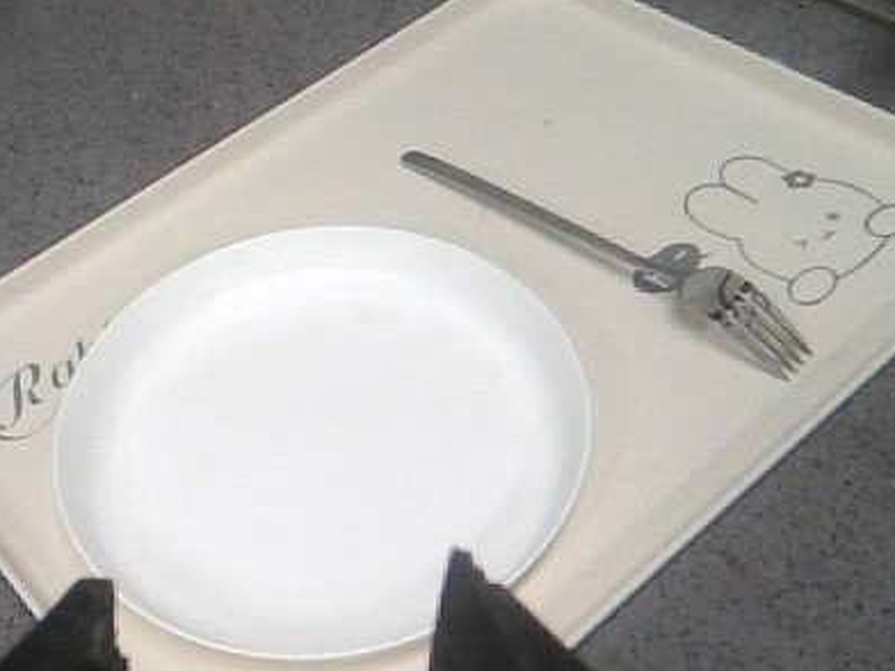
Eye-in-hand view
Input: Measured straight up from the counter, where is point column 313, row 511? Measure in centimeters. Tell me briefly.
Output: Its height is 0.0 cm.
